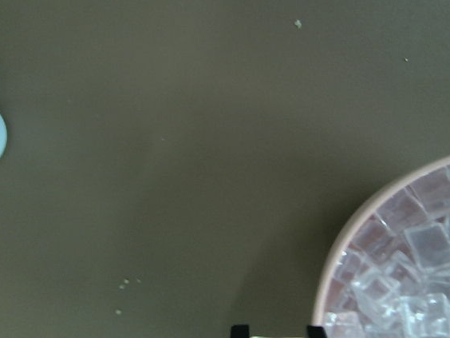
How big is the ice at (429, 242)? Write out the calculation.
Real size ≈ 2.7 cm
Endpoints: (422, 225), (441, 269)
Apparent size = √((441 - 422)² + (269 - 225)²) = 48 px
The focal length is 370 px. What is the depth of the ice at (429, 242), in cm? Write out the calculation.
Distance = focal length · real size / apparent size = 370 · 2.7 / 48 = 20.8 cm
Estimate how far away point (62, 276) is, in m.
0.295
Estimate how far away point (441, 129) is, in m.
0.272
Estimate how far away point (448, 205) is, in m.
0.200
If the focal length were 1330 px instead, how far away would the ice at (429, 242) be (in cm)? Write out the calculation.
Distance = focal length · real size / apparent size = 1330 · 2.7 / 48 = 74.8 cm
